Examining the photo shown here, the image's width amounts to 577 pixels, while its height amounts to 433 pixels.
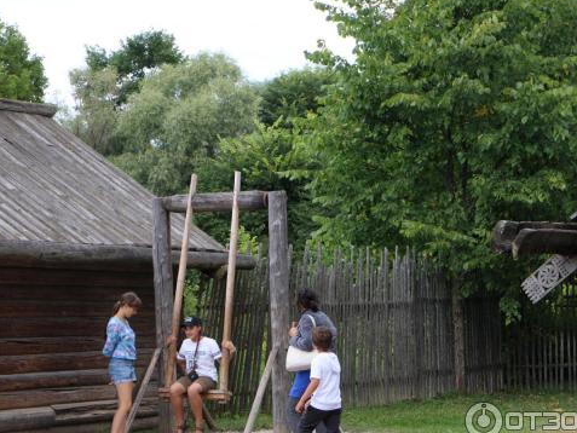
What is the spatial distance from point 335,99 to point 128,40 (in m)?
43.2

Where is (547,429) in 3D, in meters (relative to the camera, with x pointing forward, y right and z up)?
(13.35, 3.13, -2.58)

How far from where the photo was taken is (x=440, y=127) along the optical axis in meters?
16.6

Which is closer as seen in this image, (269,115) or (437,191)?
(437,191)

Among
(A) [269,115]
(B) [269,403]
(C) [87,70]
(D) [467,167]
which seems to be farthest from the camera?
(C) [87,70]

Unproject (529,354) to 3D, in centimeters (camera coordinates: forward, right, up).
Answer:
(1836, 401, -231)

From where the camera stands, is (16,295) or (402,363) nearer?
(16,295)

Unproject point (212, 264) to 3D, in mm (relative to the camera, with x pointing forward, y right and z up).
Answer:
(13062, -905, -567)

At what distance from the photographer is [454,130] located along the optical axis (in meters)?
16.5

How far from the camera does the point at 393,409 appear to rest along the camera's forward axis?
15014mm

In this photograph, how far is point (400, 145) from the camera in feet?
55.4

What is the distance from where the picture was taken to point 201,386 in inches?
463

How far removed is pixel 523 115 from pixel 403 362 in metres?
3.92

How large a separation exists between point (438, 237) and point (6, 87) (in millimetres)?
26335

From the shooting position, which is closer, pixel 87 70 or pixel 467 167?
pixel 467 167

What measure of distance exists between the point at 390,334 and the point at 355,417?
1918 millimetres

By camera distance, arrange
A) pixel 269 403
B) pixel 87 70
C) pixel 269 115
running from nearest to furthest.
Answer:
pixel 269 403 < pixel 269 115 < pixel 87 70

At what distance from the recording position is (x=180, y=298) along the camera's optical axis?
1184 cm

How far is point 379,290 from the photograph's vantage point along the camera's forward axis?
50.5 feet

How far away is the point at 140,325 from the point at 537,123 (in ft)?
21.2

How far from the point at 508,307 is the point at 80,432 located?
7.03 m

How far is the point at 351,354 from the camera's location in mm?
14851

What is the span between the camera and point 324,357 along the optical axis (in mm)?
9368
